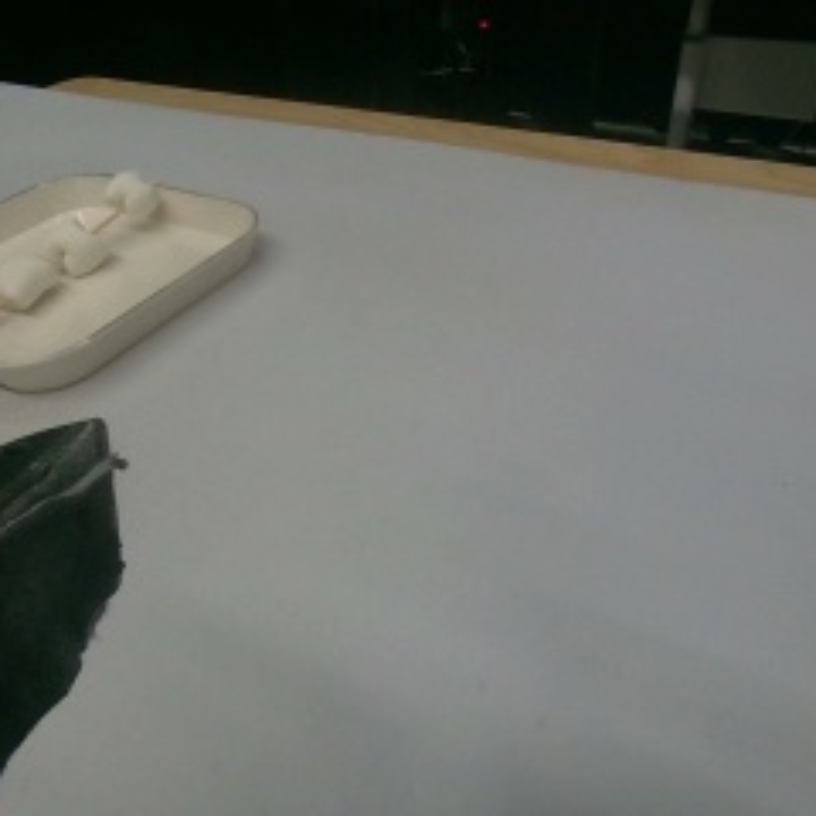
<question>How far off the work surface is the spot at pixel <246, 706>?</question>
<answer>roughly 0.000 metres</answer>
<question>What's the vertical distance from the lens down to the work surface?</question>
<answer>roughly 0.169 metres</answer>
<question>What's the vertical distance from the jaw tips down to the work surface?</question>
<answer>roughly 0.092 metres</answer>
